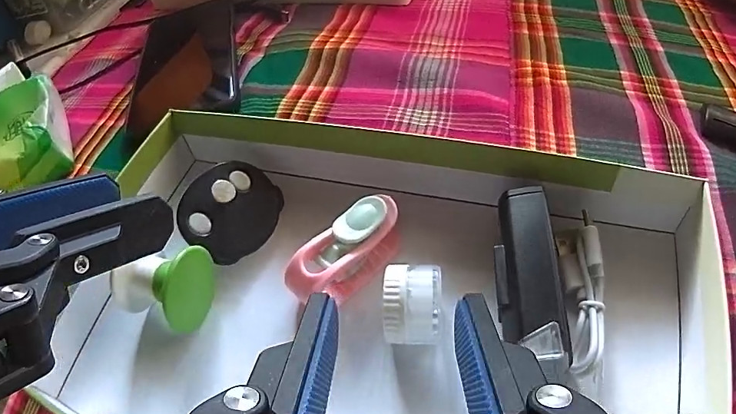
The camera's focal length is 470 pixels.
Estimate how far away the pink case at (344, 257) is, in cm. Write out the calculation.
Actual size ≈ 4.7 cm
Edges: (295, 294), (397, 218)
Size in the image = √((397 - 295)² + (294 - 218)²) = 127 px
Depth = focal length × actual size / size in the image = 470 × 4.7 / 127 = 17.4 cm
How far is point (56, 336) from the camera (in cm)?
15.2
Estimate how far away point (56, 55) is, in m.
0.369
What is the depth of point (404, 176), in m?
0.197
